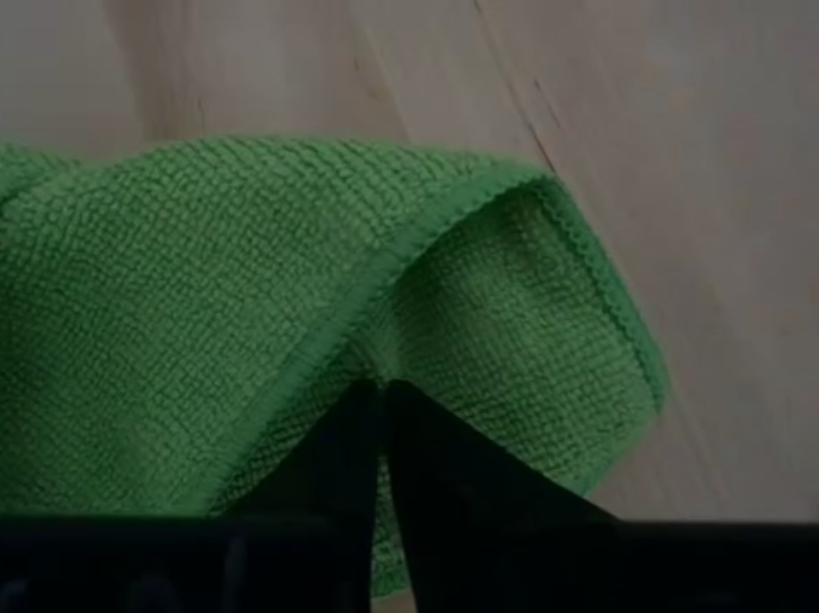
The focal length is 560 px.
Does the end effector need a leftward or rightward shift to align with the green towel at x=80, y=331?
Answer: Left.
